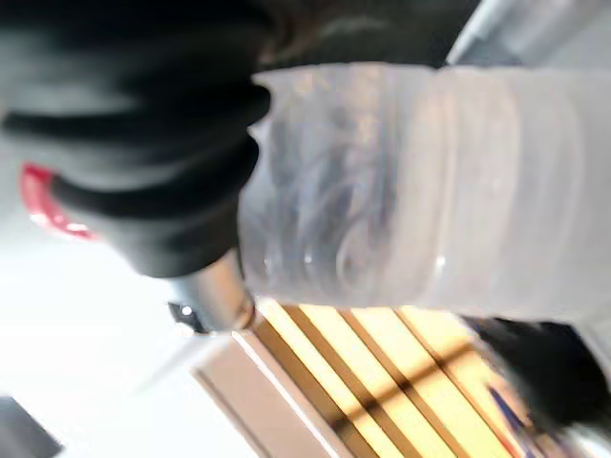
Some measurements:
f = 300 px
Please report the distance between the lens and point (538,129).
A. 8.1 cm
B. 4.4 cm
C. 2.4 cm
D. 14.9 cm
Answer:
A.
If you measured from the camera, would point (213,26) or point (214,238) be closer?
A. point (214,238)
B. point (213,26)
Answer:
B.
In this image, is point (221,82) over 13 cm away from the camera?
A. No
B. Yes
Answer:
A.
